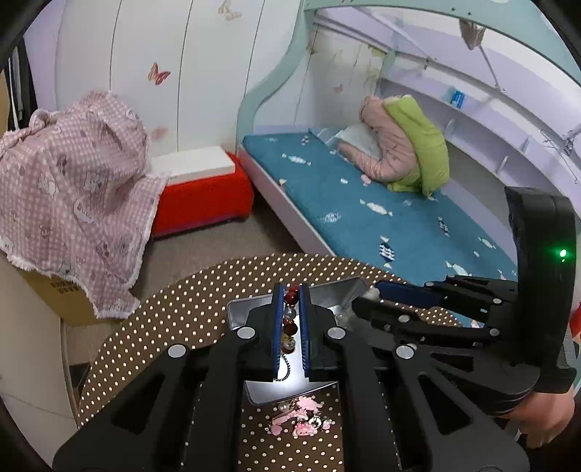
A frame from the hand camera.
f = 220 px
Can you measure the spot at (134,108) to the spot at (274,150)? [inches] Number only. Answer: 33.9
Can you measure the spot at (363,352) to the spot at (453,199)? [inches] Number only. Answer: 68.1
Can you measure the spot at (217,75) to the spot at (279,70)? [inches] Number only. Answer: 15.1
Is the spot at (363,352) at less than 6 inches from the camera? (yes/no) Answer: Yes
